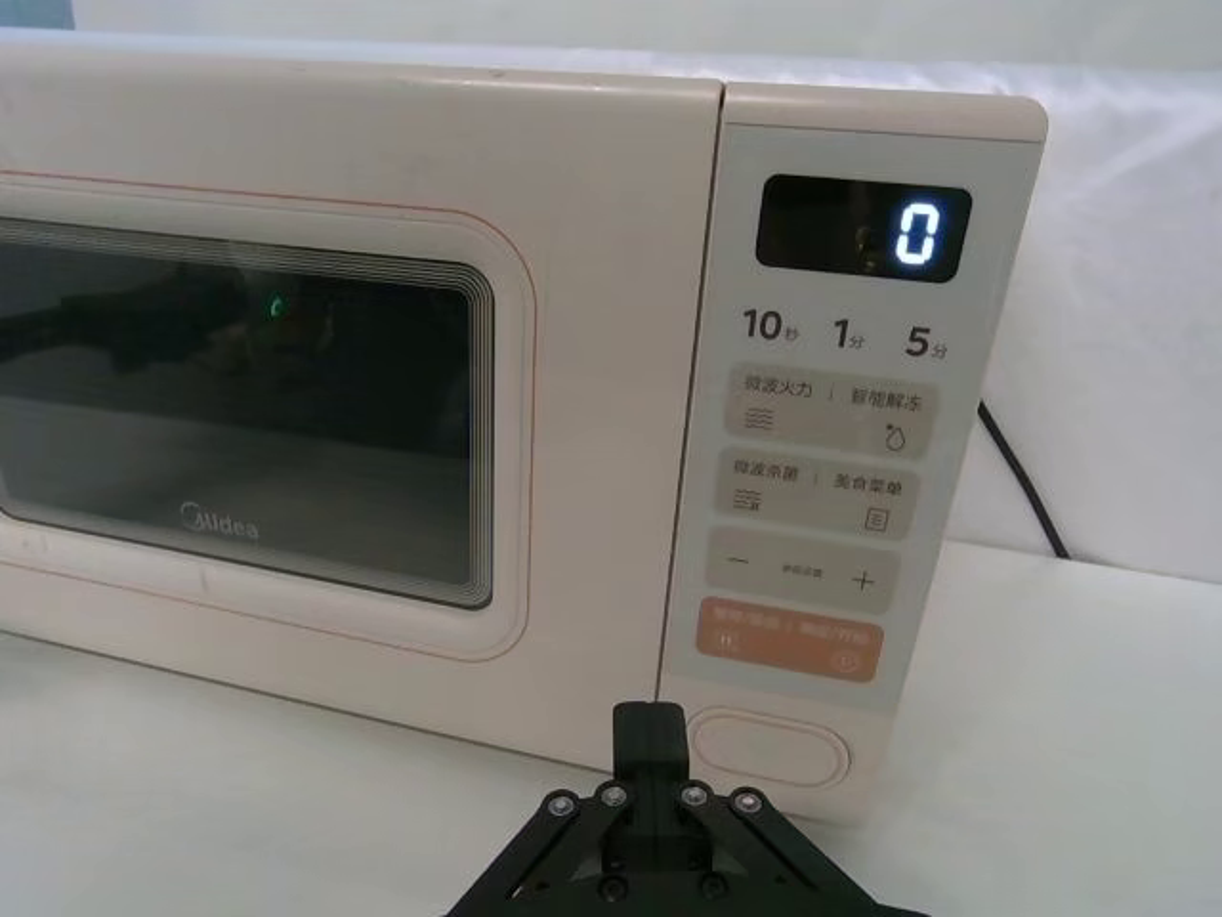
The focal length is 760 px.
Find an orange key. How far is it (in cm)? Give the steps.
Location: (791, 639)
Opposite edges: (697, 623), (880, 656)
Apparent size = √((880 - 697)² + (656 - 623)²) = 186 px
Actual size ≈ 6.0 cm
Distance = focal length · actual size / apparent size = 760 · 6.0 / 186 = 24.5 cm
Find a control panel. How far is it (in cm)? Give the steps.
Location: (831, 478)
Opposite edges: (810, 729), (886, 91)
Apparent size = √((886 - 810)² + (729 - 91)²) = 643 px
Actual size ≈ 19.7 cm
Distance = focal length · actual size / apparent size = 760 · 19.7 / 643 = 23.3 cm
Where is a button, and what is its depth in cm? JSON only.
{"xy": [768, 751], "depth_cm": 26.6}
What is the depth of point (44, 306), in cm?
27.3
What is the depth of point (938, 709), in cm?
36.1
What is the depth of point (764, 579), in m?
0.242
